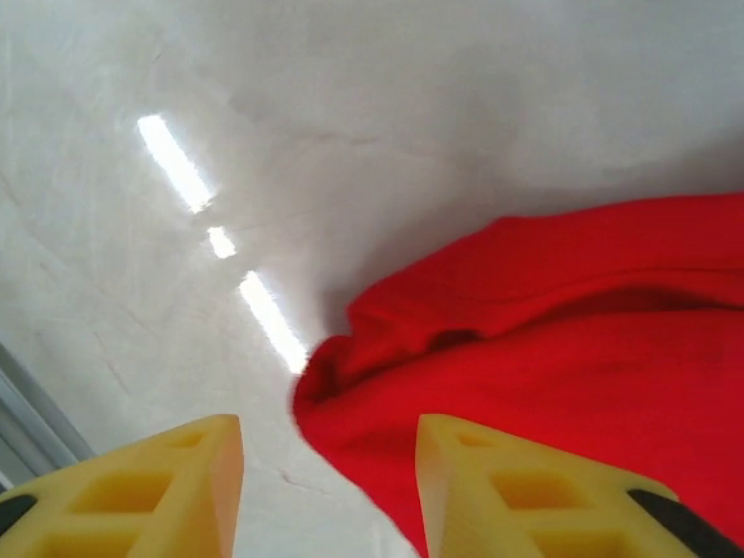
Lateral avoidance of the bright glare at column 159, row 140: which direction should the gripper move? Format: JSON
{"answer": "right"}
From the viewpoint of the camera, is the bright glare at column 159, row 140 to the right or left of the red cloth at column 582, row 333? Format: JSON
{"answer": "left"}
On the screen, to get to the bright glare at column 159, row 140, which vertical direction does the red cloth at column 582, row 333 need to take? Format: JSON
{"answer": "up"}
